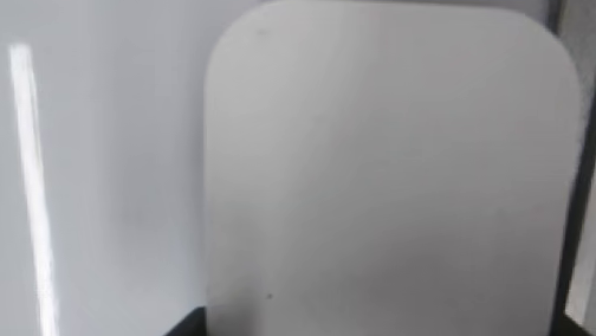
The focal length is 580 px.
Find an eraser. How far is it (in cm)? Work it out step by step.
Position in the image: (380, 266)
Endpoints: (208, 262), (558, 262)
Size in the image = 558 - 208 = 350 px
Real size ≈ 6.0 cm
Distance = focal length * real size / size in the image = 580 * 6.0 / 350 = 9.9 cm
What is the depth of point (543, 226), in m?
0.098
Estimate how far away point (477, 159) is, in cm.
9.6
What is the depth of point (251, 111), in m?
0.095
